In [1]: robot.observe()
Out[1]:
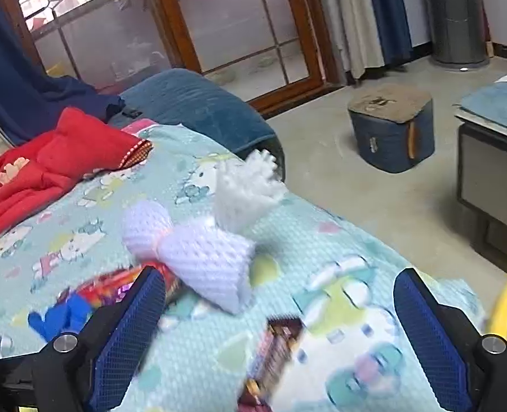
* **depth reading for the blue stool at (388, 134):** 112.4 centimeters
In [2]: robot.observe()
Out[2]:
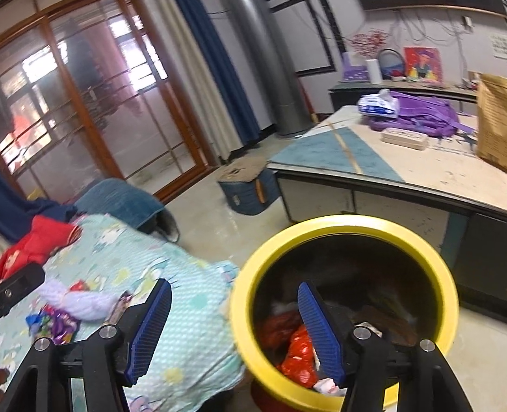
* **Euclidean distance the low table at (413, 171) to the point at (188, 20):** 202.2 centimeters
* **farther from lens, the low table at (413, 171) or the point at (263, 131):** The point at (263, 131)
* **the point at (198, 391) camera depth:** 18.9 centimeters
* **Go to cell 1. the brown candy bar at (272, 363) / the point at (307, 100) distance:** 194.7 centimeters
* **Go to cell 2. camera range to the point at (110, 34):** 142.1 centimeters
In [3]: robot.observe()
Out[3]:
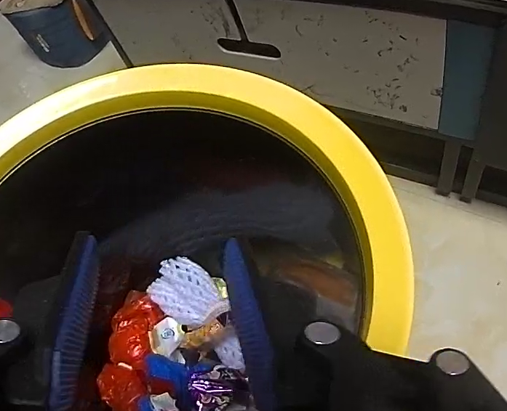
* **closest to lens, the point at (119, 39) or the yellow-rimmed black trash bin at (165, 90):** The yellow-rimmed black trash bin at (165, 90)
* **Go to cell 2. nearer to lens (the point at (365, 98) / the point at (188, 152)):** The point at (365, 98)
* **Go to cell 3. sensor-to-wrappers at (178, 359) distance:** 37.5 centimeters
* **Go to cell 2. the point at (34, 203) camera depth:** 113.6 centimeters
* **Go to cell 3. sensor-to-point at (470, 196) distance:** 66.3 centimeters
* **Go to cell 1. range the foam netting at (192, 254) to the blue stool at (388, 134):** 105.4 centimeters
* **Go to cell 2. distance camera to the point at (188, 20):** 153.7 centimeters
